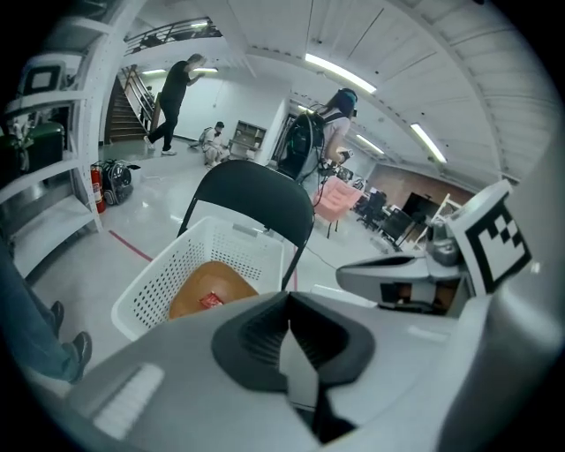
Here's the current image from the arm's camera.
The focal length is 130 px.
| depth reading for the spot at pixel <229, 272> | 39.3cm |
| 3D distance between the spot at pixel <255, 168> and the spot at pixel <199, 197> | 23.0cm |
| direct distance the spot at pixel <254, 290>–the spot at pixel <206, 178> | 41.3cm |
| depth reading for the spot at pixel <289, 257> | 45.6cm |
